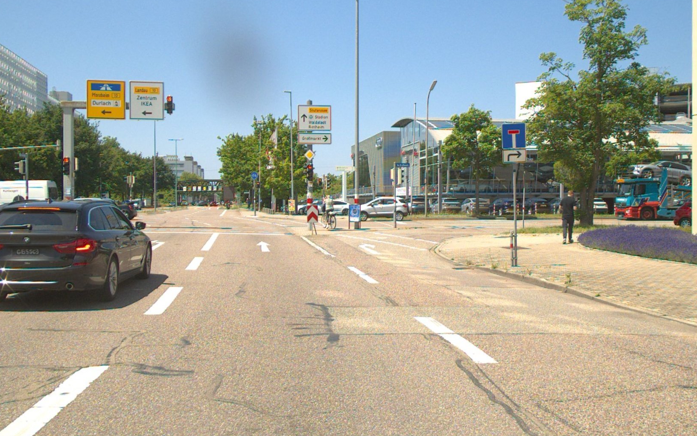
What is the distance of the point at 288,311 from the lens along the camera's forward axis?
9.81 m

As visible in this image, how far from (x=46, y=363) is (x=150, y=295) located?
470 centimetres

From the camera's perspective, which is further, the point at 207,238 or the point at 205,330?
the point at 207,238

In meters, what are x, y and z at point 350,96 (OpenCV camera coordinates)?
(0.08, -5.92, 35.05)

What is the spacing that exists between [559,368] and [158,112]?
1202 inches

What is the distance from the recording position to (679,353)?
24.0ft

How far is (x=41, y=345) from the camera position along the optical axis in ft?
24.5

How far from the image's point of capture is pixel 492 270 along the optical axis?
1723 centimetres

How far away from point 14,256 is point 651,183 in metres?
47.6

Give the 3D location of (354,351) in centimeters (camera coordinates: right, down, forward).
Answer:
(7, 132, 721)

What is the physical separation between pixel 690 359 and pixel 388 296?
524 centimetres

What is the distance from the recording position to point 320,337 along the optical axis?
7.96m

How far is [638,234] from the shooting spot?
20732 mm

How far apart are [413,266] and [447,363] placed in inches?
414

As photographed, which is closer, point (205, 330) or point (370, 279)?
point (205, 330)

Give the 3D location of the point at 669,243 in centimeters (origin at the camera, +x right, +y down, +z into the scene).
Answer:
(846, 65, 1799)

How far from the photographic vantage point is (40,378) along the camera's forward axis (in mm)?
6180

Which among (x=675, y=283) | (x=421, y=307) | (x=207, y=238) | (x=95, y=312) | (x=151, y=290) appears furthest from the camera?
(x=207, y=238)

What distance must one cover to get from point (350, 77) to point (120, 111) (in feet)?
37.5

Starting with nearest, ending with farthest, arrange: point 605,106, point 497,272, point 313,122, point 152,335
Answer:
point 152,335
point 497,272
point 605,106
point 313,122

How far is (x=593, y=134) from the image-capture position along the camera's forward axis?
3483 cm

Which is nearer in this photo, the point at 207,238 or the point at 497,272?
the point at 497,272

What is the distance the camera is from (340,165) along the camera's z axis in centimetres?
3710
